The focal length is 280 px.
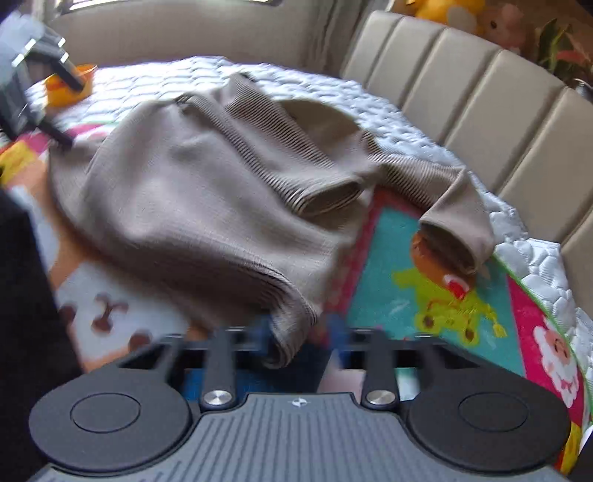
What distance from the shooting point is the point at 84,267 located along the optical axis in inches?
6.22

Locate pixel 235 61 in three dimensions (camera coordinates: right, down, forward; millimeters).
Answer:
(-374, -1103, 1308)

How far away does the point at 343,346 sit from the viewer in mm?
90

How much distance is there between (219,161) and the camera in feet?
0.792

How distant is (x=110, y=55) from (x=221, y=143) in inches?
60.40

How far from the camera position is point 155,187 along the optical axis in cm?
20.4

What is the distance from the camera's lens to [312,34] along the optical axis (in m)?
1.286

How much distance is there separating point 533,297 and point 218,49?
67.88 inches

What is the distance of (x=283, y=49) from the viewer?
4.396 ft

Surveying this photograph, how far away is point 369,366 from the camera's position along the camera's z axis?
0.071 meters

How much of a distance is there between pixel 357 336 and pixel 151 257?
0.136m

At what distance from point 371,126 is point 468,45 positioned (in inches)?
14.58

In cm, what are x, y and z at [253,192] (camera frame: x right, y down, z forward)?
(-3.8, -4.8, 22.3)

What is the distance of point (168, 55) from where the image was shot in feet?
3.626

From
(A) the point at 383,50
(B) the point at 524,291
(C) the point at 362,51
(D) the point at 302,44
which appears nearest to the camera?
(B) the point at 524,291

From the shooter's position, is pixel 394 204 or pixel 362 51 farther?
pixel 362 51

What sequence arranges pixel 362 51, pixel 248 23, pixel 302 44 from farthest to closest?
pixel 302 44 → pixel 248 23 → pixel 362 51

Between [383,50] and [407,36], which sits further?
[383,50]

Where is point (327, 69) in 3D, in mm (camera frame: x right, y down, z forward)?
(178, -1132, 1462)

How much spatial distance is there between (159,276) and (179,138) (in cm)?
16.8

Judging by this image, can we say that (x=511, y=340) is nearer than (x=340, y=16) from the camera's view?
Yes

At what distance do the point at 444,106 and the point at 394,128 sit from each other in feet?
0.557

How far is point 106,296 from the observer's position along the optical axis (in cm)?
15.1
